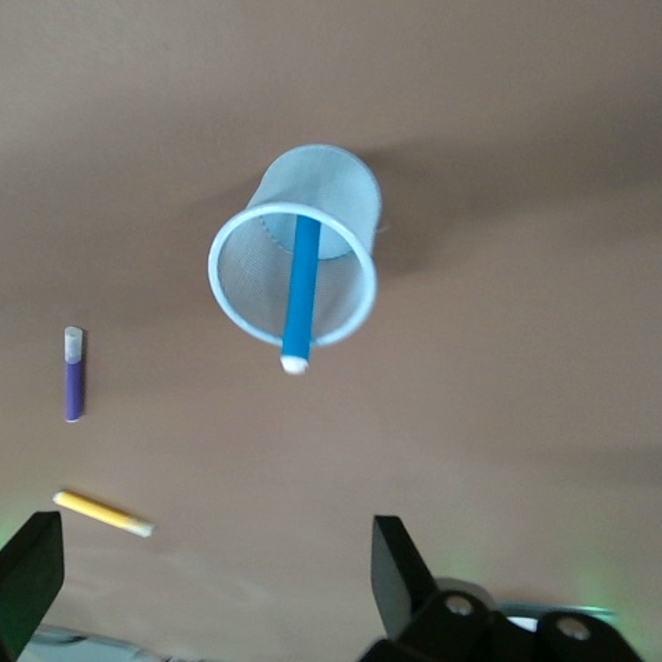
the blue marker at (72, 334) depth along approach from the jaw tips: 335mm
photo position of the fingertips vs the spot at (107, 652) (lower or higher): Higher
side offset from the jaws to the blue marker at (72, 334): Left: 158mm
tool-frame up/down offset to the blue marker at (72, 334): Up: 20mm
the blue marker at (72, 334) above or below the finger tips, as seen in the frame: Above
